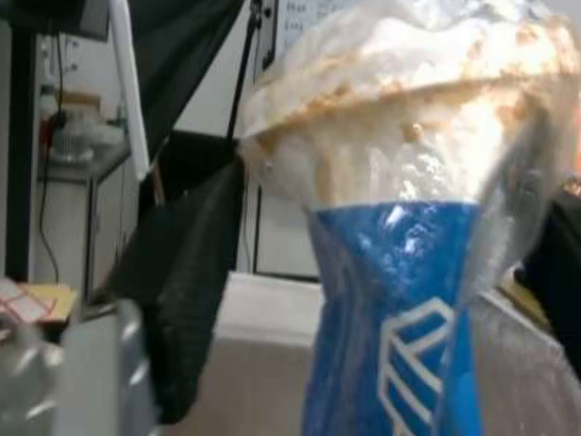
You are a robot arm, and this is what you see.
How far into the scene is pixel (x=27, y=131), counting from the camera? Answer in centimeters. approx. 116.4 cm
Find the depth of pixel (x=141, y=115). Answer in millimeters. approx. 1069 mm
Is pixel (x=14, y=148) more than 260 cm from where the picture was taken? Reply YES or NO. NO
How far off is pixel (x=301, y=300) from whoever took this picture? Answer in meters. approx. 0.300 m
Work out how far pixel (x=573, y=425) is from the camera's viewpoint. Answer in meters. approx. 0.227 m
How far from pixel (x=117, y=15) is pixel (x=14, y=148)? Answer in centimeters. approx. 39.5 cm
